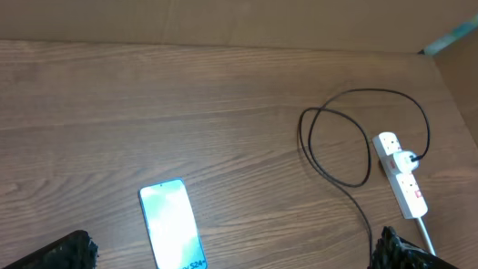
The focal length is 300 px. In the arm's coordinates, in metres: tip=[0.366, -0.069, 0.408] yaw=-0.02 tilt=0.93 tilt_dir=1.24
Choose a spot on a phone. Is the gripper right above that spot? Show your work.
Phone: at (172, 230)
Going straight down, the gripper lands at: (136, 266)
Gap right in the image ≈ 0.048 m
Gap up in the image ≈ 0.055 m
Image right, in the arm's axes = (cos(yaw), sin(yaw)) = (cos(-0.02), sin(-0.02)) = (1.000, -0.020)
Image up, in the arm's axes = (-sin(yaw), cos(yaw)) = (0.020, 1.000)
Move = gap right * image right + gap up * image up = 0.048 * (1.000, -0.020) + 0.055 * (0.020, 1.000) = (0.049, 0.054) m
Target = tip + move = (0.366, -0.069) + (0.049, 0.054) = (0.415, -0.015) m
Distance to move = sqrt(0.049^2 + 0.054^2) = 0.073 m
Lined up (within 0.02 m)? 0.073 >= 0.02, so no
